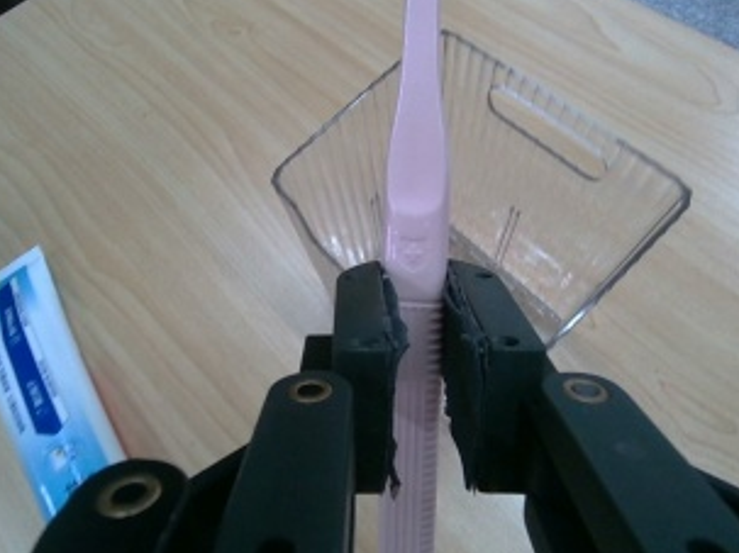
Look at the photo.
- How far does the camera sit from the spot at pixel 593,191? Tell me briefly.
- Depth: 7.7 inches.
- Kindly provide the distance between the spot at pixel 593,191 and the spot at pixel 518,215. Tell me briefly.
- Looks like 2.1 inches.
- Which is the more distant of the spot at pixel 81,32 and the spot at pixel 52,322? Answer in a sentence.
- I think the spot at pixel 81,32.
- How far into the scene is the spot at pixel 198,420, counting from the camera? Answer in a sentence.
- I'd say 10.2 inches.
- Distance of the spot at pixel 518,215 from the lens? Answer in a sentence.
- It's 9.7 inches away.
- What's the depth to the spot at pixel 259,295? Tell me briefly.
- Roughly 11.2 inches from the viewpoint.
